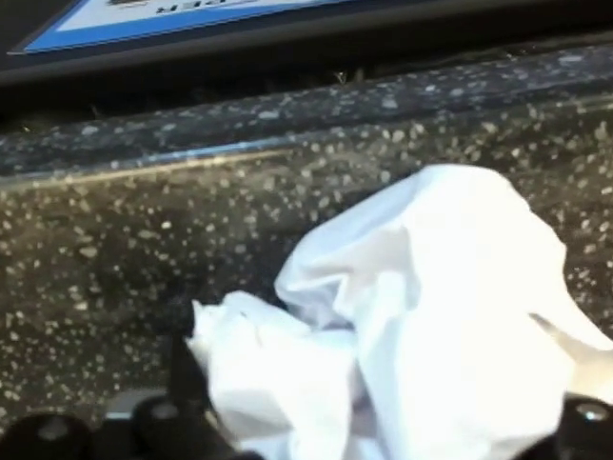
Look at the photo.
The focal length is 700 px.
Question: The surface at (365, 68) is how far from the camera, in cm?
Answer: 33.0 cm.

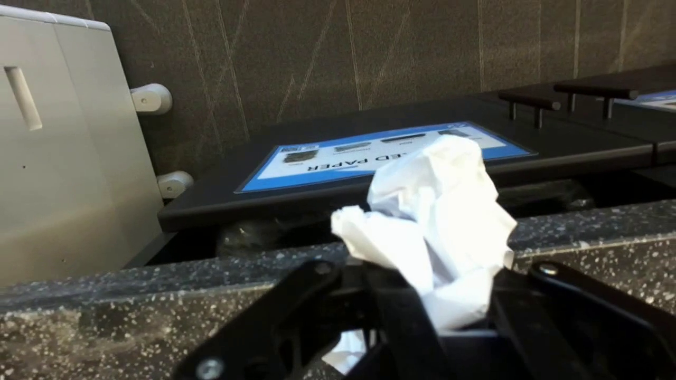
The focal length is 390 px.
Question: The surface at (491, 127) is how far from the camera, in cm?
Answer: 49.3 cm.

